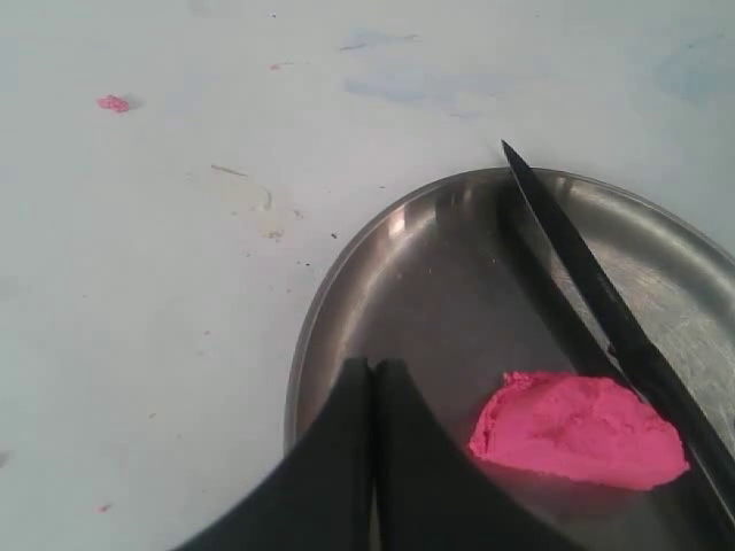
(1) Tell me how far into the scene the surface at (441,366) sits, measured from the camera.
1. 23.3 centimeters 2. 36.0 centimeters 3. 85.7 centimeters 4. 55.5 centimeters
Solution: 1
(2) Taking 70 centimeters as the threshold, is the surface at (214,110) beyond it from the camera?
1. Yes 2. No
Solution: 2
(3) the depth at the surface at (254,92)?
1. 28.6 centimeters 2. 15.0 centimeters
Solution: 1
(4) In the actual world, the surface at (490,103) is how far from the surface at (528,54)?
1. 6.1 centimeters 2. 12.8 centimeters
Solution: 1
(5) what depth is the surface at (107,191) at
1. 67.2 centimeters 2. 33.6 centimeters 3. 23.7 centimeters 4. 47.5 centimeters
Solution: 3
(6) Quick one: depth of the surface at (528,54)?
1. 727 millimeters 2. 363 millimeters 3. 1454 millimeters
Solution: 2
